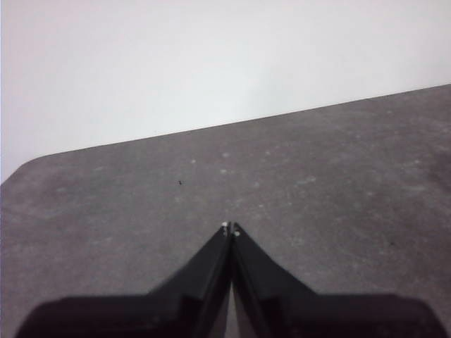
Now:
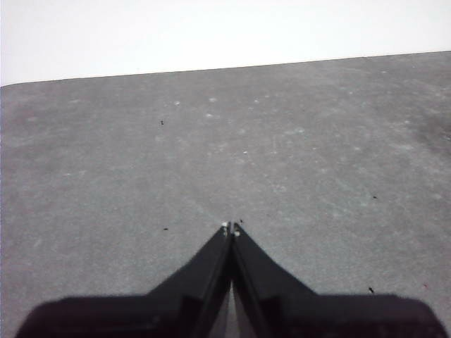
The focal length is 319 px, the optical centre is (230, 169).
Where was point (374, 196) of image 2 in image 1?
[392, 243]
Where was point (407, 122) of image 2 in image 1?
[417, 161]
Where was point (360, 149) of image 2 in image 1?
[373, 194]
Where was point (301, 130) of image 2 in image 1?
[313, 179]
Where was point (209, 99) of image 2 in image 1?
[223, 155]
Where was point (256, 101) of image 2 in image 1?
[267, 152]
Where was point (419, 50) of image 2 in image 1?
[422, 86]
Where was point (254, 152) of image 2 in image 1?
[269, 205]
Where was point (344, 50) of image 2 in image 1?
[347, 94]
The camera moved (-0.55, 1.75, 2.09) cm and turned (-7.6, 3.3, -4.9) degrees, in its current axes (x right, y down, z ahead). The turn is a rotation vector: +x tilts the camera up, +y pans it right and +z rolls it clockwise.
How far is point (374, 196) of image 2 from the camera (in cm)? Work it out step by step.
Match in image 1: (392, 243)
Lens distortion: small
With the camera's turn undone = (392, 243) rotated by (7.6, -3.3, 4.9) degrees = (361, 210)
Shift in y = 210 - 196 = 14 px
Pixels from centre = 210 - 169 = 41 px
Depth = (focal length * move down - pixels from centre * move ahead) / shift = (319 * 1.75 - 41 * 2.09) / 14 = (558.25 - 85.69) / 14 = 472.56 / 14 = 33.8 cm
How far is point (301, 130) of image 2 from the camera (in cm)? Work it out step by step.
Match in image 1: (313, 179)
Lens distortion: small
With the camera's turn undone = (313, 179) rotated by (7.6, -3.3, 4.9) degrees = (295, 143)
Shift in y = 143 - 130 = 13 px
Pixels from centre = 143 - 169 = -26 px
Depth = (focal length * move down - pixels from centre * move ahead) / shift = (319 * 1.75 - (-26) * 2.09) / 13 = (558.25 - (-54.34)) / 13 = 612.59 / 13 = 47.1 cm
